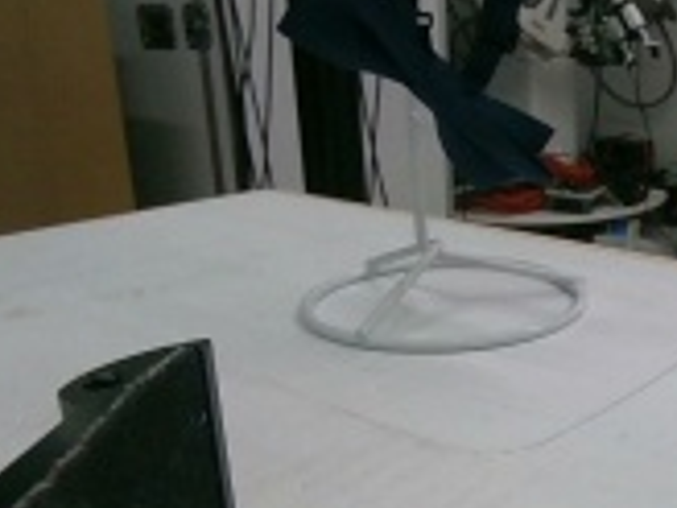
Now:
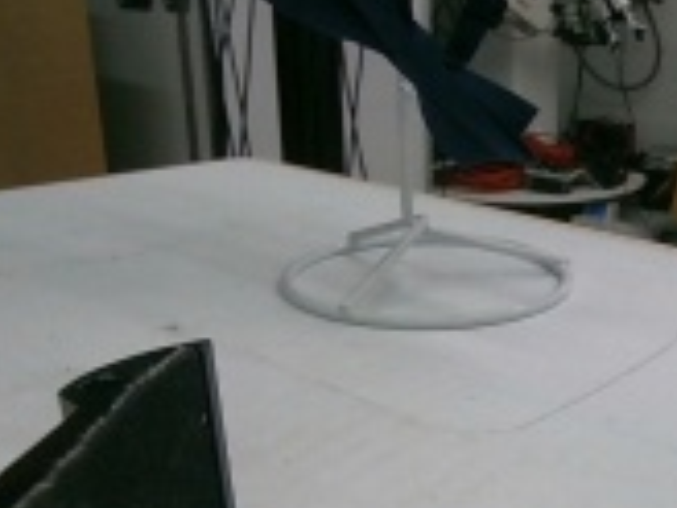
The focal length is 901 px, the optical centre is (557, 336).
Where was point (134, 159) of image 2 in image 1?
[161, 195]
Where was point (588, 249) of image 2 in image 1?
[605, 268]
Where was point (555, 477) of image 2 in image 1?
[569, 493]
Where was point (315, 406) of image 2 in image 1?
[333, 431]
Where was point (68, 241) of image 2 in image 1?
[94, 277]
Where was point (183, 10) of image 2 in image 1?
[205, 48]
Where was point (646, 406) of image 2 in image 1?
[659, 421]
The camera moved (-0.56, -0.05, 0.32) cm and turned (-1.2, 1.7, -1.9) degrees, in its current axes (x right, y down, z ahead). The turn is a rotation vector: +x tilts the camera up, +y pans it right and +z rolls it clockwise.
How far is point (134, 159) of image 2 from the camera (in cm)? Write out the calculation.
Same point in image 1: (161, 195)
Lens distortion: small
With the camera's turn undone = (161, 195) rotated by (1.2, -1.7, 1.9) degrees = (132, 160)
Shift in x = 132 - 134 = -2 px, too small to triangulate
Depth ≈ 234.4 cm
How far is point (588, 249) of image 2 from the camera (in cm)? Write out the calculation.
Same point in image 1: (605, 268)
Lens distortion: small
With the camera's turn undone = (605, 268) rotated by (1.2, -1.7, 1.9) degrees = (581, 250)
Shift in x = 581 - 588 = -7 px, too small to triangulate
Depth ≈ 50.2 cm
